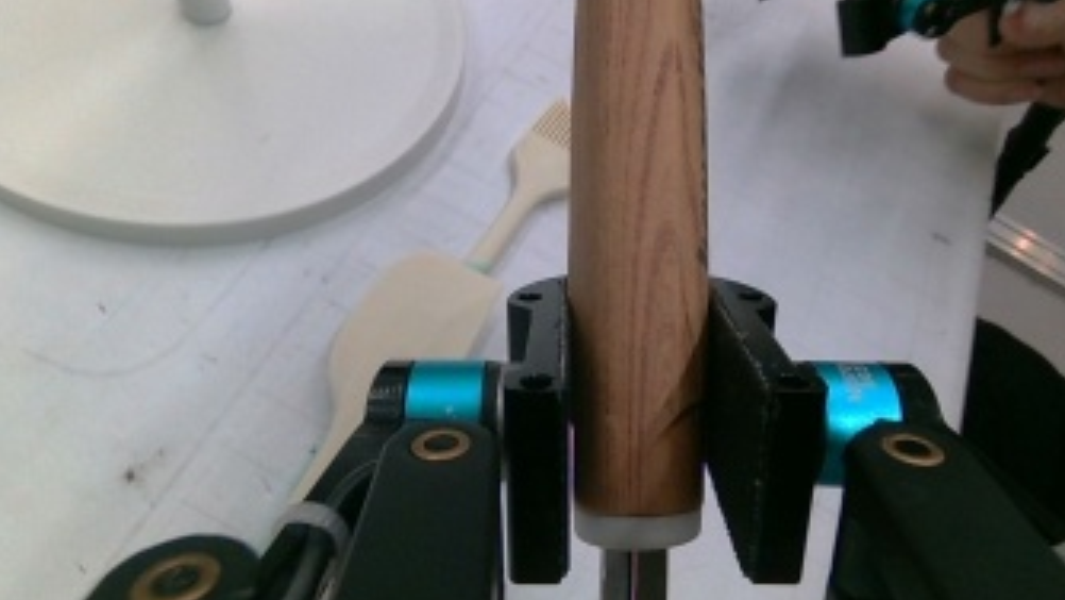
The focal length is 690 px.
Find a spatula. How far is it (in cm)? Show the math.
Pixel: (419, 314)
Opposite edges: (394, 265), (473, 344)
Size in the image = √((473 − 394)² + (344 − 265)²) = 112 px
Physical size ≈ 3.9 cm
Distance from the camera = focal length × physical size ÷ size in the image = 690 × 3.9 ÷ 112 = 24.0 cm
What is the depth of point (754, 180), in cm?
31.9
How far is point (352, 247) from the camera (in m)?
0.258
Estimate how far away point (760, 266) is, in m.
0.297
